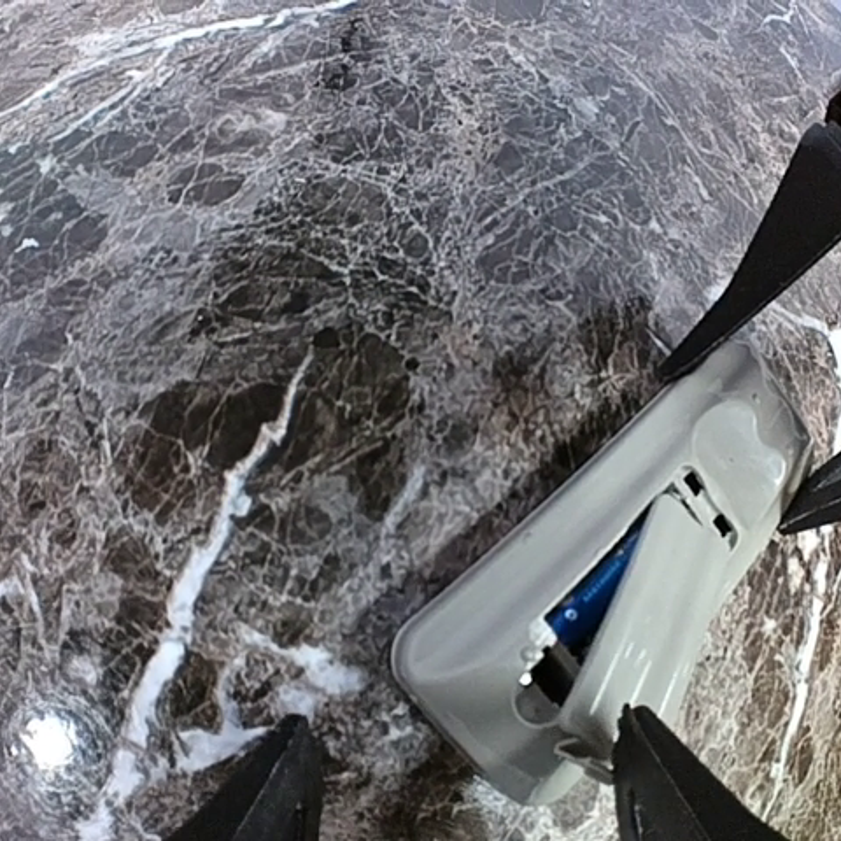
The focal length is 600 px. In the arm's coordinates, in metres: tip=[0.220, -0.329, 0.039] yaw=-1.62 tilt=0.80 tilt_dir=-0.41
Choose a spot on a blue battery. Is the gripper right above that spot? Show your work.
Blue battery: at (577, 617)
Where the gripper would land: (450, 731)
Gap right in the picture ≈ 0.026 m
Gap up in the picture ≈ 0.021 m
Picture right, in the arm's axes = (cos(yaw), sin(yaw)) = (cos(-1.62), sin(-1.62)) = (-0.049, -0.999)
Picture up, in the arm's axes = (-sin(yaw), cos(yaw)) = (0.999, -0.049)
Move = gap right · picture right + gap up · picture up = 0.026 · (-0.049, -0.999) + 0.021 · (0.999, -0.049) = (0.020, -0.027) m
New position = tip + move = (0.220, -0.329) + (0.020, -0.027) = (0.240, -0.356) m
Distance to move = √(0.020² + (-0.027)²) = 0.034 m
Lined up (within 0.02 m)? 0.034 ≥ 0.02, so no
